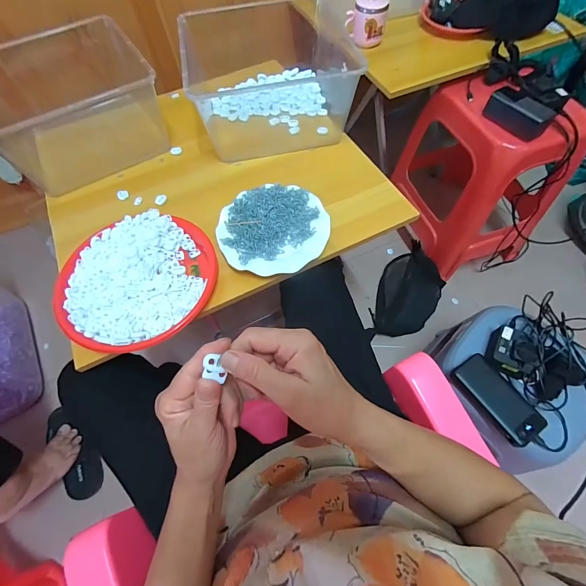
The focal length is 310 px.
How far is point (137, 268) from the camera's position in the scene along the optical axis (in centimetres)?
48.3

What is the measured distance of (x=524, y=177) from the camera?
0.913 metres

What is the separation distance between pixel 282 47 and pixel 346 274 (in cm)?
76.1

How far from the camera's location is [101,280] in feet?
1.524

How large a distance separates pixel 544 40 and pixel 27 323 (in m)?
1.616

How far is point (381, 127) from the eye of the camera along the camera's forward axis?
105.1 cm

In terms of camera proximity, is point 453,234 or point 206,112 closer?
point 206,112

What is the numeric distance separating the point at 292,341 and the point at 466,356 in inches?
20.57

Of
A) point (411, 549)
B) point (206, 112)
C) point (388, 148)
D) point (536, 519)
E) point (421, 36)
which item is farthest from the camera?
point (388, 148)

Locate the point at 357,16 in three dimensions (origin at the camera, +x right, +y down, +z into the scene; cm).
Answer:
(14.9, -63.8, 72.7)

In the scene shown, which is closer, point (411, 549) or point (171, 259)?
point (411, 549)

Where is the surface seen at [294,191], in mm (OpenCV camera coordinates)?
(2, -177, 548)

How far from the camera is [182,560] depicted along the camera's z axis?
28.0cm

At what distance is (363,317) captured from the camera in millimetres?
981

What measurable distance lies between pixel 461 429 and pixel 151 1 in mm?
1147

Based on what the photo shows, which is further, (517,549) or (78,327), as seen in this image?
(78,327)

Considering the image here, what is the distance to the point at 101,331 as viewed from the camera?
43.4 centimetres

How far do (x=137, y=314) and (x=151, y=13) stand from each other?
843 mm

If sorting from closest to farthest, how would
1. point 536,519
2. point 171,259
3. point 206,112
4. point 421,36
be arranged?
point 536,519
point 171,259
point 206,112
point 421,36

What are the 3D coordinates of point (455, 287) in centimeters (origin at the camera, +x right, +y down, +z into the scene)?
(51.0, -1.7, 99.0)

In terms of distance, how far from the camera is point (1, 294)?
0.964m

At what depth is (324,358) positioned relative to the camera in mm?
254

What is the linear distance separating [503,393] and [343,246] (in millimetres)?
389
